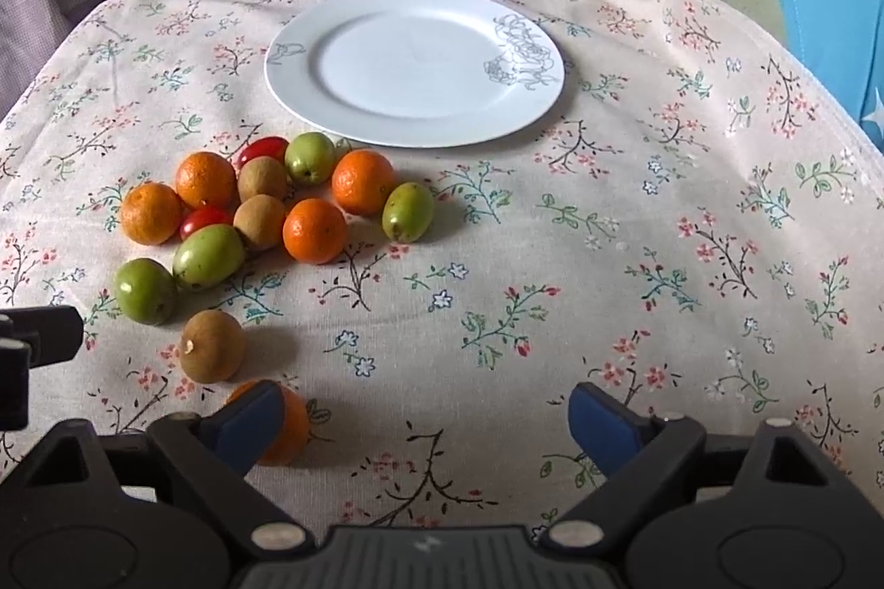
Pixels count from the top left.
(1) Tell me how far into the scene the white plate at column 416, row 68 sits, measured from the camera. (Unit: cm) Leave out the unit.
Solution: 32.8
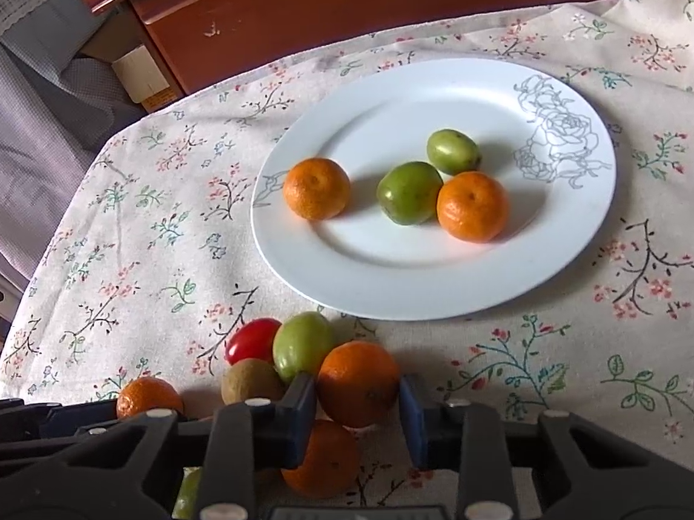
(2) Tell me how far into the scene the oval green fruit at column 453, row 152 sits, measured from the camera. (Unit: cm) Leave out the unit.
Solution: 21.8
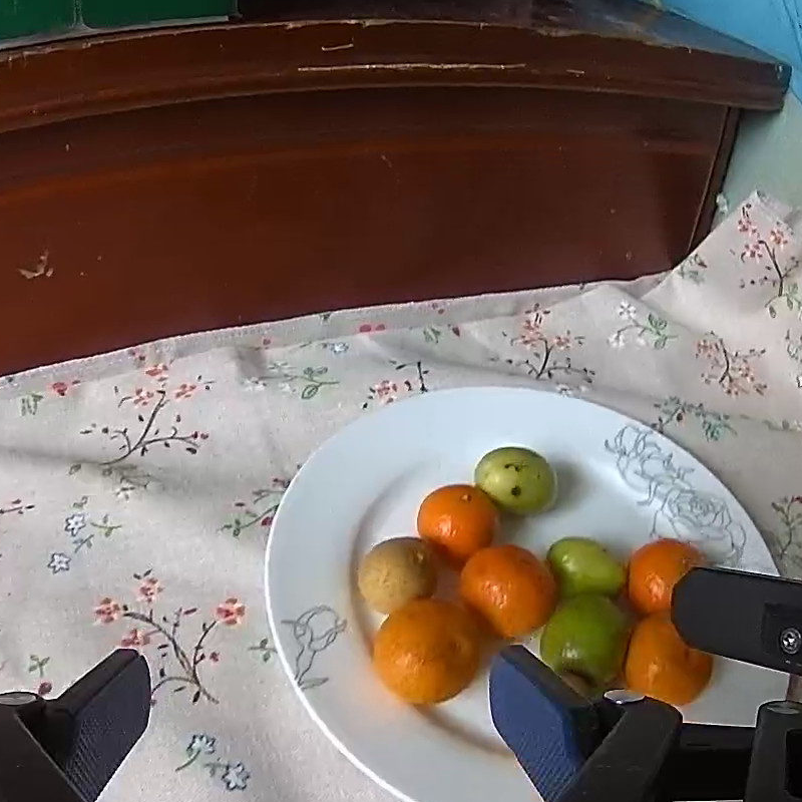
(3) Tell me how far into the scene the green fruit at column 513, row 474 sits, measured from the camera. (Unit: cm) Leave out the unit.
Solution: 28.7
